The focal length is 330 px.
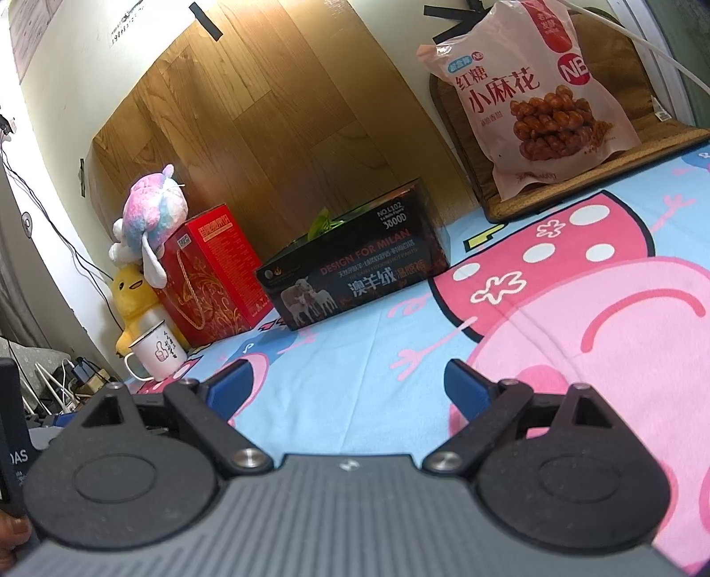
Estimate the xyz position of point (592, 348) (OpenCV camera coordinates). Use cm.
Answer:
(12.0, 3.1, 12.9)

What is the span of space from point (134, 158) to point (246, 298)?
41.4 cm

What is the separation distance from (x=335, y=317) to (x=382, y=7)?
0.450 meters

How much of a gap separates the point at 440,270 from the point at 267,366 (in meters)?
0.199

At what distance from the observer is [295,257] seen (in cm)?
34.2

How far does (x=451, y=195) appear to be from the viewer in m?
0.463

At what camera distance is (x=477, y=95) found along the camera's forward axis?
33.1 centimetres

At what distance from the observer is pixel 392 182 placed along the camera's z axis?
0.477 metres

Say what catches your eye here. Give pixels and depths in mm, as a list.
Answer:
- pink snack bag (528,93): 291 mm
- black tin box (355,270): 330 mm

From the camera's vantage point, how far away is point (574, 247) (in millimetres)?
206

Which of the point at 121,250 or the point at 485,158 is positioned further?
the point at 121,250

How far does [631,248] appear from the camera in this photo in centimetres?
16.1

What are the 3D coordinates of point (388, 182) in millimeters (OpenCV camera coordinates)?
(60, -157, 477)

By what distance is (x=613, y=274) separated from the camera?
0.511 ft

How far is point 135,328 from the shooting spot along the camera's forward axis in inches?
21.85

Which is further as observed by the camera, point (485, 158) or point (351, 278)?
point (485, 158)

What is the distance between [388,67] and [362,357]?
0.380 meters

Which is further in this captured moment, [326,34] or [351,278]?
[326,34]
